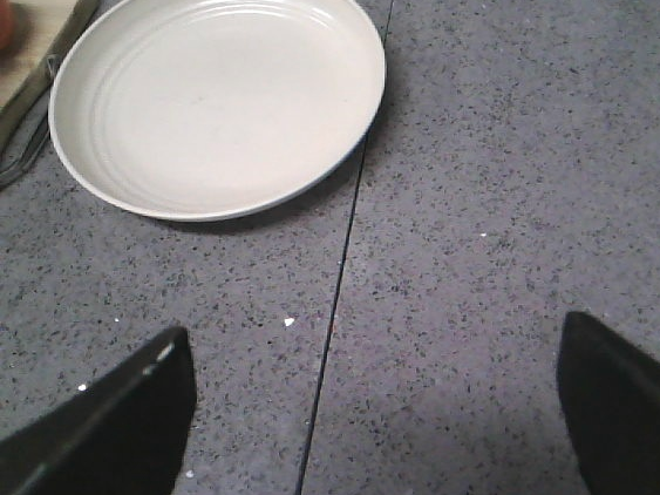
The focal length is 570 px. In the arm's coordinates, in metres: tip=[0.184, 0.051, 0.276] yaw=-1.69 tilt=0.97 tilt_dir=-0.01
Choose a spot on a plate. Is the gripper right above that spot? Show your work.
Plate: pixel (216, 89)
Going straight down, the gripper lands at: (441, 483)
Gap right in the picture ≈ -0.120 m
Gap up in the picture ≈ 0.229 m
Picture right, in the arm's axes = (cos(yaw), sin(yaw)) = (cos(-1.69), sin(-1.69)) = (-0.119, -0.993)
Picture up, in the arm's axes = (-sin(yaw), cos(yaw)) = (0.993, -0.119)
Move = gap right × picture right + gap up × picture up = -0.120 × (-0.119, -0.993) + 0.229 × (0.993, -0.119) = (0.242, 0.092) m
Target = tip + move = (0.184, 0.051) + (0.242, 0.092) = (0.426, 0.143) m
Distance to move = √(0.242² + 0.092²) = 0.259 m
Lined up (within 0.02 m)? 0.259 ≥ 0.02, so no
